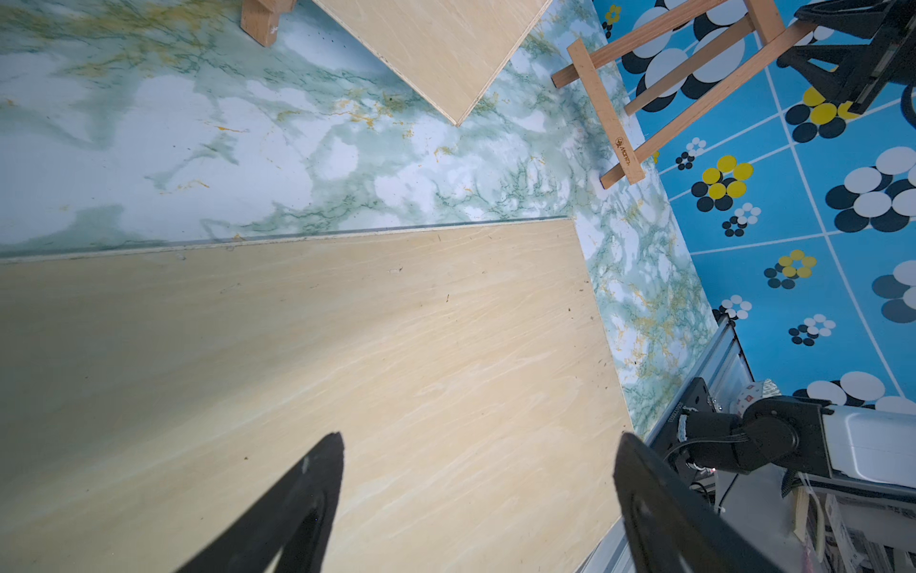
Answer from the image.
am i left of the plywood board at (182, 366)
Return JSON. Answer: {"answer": false}
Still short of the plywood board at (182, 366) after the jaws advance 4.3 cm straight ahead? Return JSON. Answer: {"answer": true}
